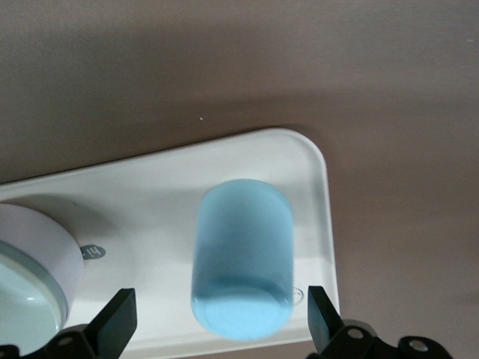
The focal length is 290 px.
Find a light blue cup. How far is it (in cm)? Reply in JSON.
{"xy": [243, 258], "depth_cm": 15.2}
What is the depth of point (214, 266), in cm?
15.2
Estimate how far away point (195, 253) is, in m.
0.176
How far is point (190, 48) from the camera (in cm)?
17.2
